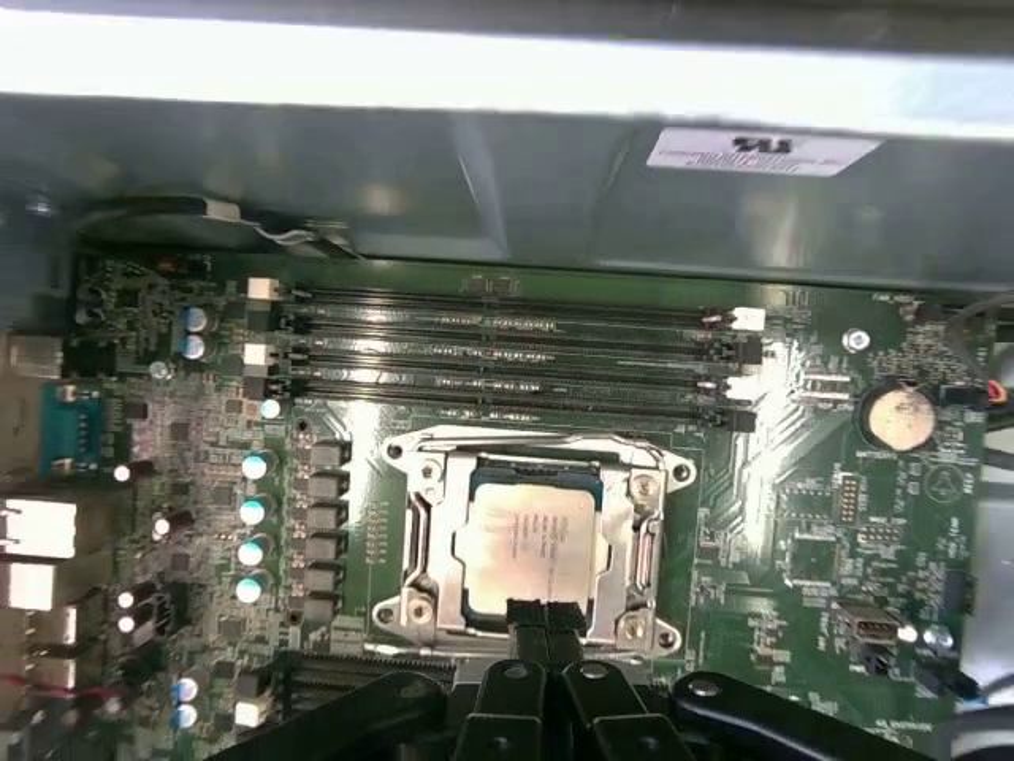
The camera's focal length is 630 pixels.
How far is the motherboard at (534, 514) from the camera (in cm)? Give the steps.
True size ≈ 28.6 cm
Opposite edges: (125, 504), (973, 525)
Size in the image = sqrt((973 - 125)^2 + (525 - 504)^2) = 848 px
Depth = focal length * true size / size in the image = 630 * 28.6 / 848 = 21.2 cm
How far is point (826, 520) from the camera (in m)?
0.206
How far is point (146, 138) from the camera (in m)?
0.117
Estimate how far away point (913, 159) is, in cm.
9.1
